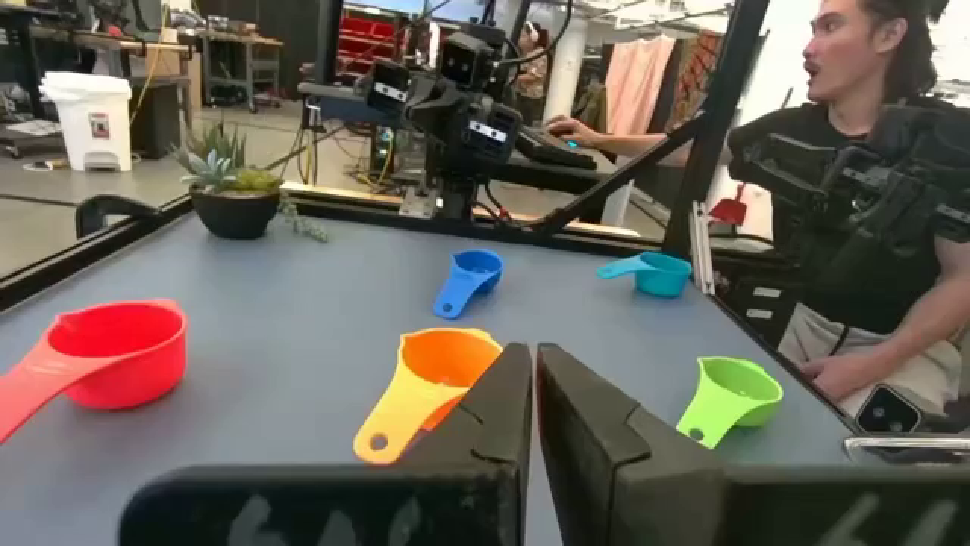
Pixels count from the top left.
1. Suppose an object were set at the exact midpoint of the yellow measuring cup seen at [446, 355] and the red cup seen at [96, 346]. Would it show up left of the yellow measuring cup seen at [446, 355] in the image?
Yes
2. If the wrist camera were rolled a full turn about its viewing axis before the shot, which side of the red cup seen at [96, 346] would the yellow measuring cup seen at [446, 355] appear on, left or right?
Right
